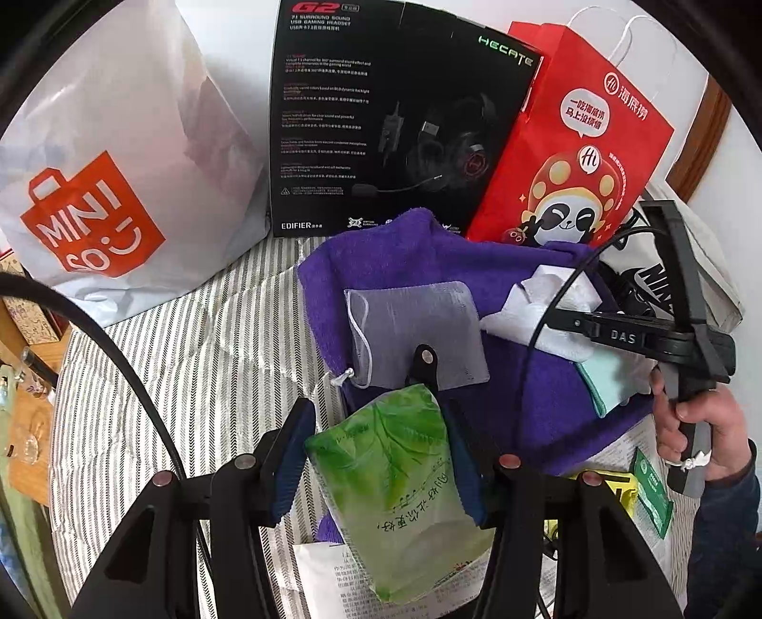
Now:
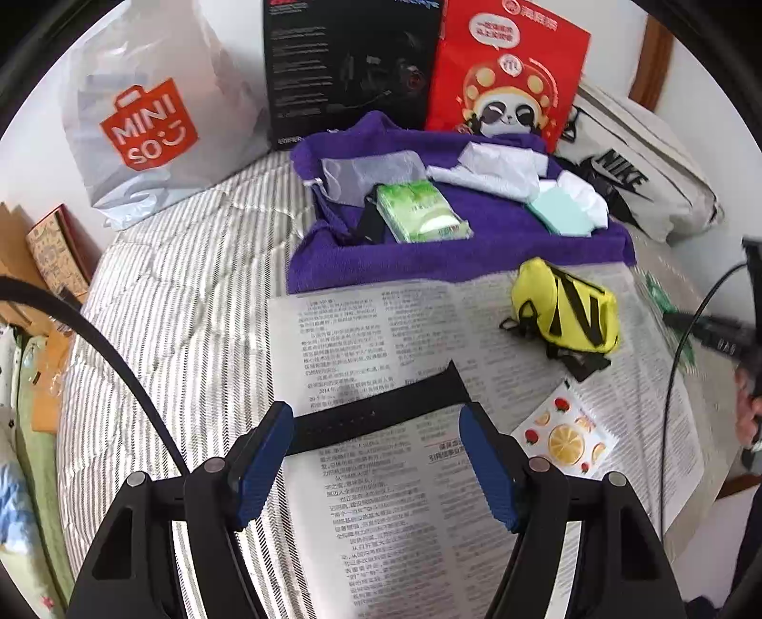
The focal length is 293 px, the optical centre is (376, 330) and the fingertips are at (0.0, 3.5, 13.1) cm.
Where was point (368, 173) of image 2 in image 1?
[404, 316]
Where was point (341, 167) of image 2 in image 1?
[370, 304]
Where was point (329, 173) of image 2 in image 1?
[356, 323]
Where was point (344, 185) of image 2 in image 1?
[374, 343]
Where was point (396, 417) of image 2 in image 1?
out of view
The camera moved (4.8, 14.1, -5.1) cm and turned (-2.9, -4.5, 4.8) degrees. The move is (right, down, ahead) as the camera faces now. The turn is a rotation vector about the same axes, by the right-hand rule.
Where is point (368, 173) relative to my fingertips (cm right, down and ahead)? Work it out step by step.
In image 1: (404, 316)
Lens distortion: too large to triangulate
Depth by eye ≈ 26.8 cm
Right of the camera ≈ -0.8 cm
Down from the camera ≈ -16.0 cm
From the fingertips = (right, down, depth) - fingertips = (-0.8, -16.0, 26.8) - (0.0, 3.5, 13.1) = (-0.8, -19.5, 13.7) cm
Would the fingertips close on that exact spot? no
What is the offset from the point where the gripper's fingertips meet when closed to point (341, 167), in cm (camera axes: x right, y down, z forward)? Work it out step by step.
In image 1: (370, 304)
Lens distortion: too large to triangulate
Depth by eye ≈ 26.7 cm
Right of the camera ≈ -3.6 cm
Down from the camera ≈ -16.8 cm
From the fingertips = (right, down, depth) - fingertips = (-3.6, -16.8, 26.7) - (0.0, 3.5, 13.1) = (-3.6, -20.3, 13.6) cm
Would the fingertips close on that exact spot? no
